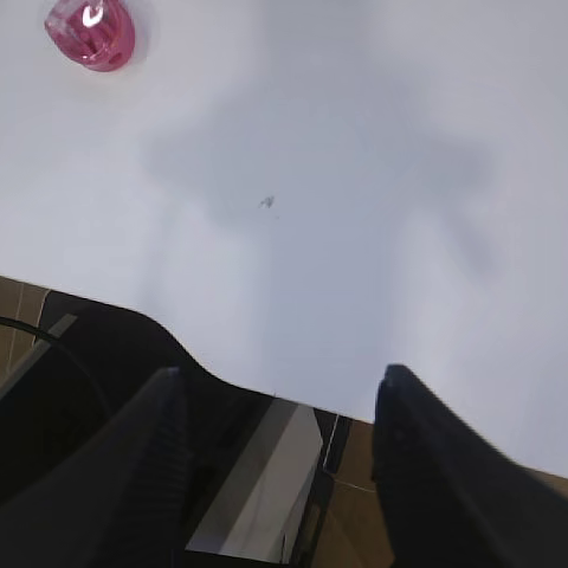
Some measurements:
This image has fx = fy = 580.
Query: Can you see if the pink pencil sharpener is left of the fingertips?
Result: yes
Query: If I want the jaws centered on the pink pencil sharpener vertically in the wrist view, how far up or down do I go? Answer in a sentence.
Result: Measured in the wrist cam image, the pink pencil sharpener's vertical distance from the end effector's aim line is 5.8 cm up.
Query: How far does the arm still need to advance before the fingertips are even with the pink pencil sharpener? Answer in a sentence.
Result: In the gripper's forward direction, the gap from the tips to the pink pencil sharpener measures 20.5 cm.
